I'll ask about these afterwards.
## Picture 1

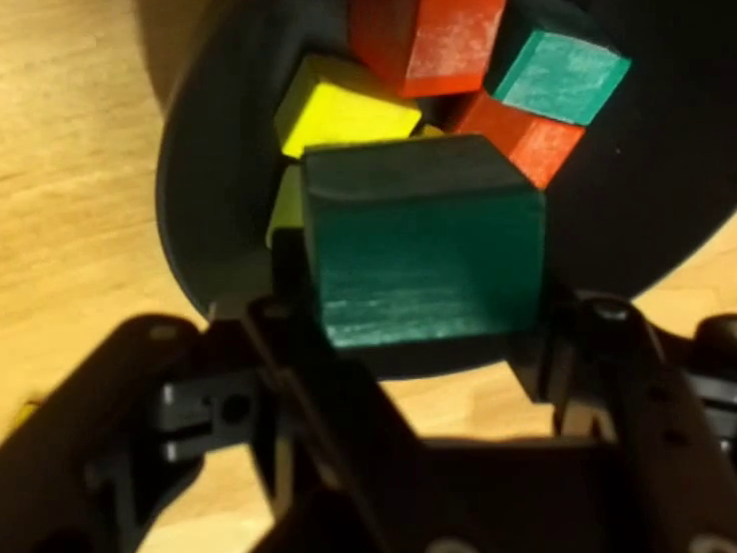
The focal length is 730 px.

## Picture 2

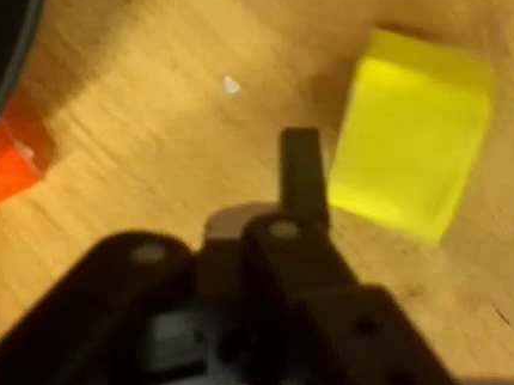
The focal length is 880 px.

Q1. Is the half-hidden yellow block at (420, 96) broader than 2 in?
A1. no

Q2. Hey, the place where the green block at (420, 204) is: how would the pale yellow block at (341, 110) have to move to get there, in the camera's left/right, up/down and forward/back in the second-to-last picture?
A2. right 0.2 in, down 1.2 in, back 3.8 in

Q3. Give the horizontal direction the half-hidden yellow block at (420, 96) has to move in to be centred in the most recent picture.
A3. left

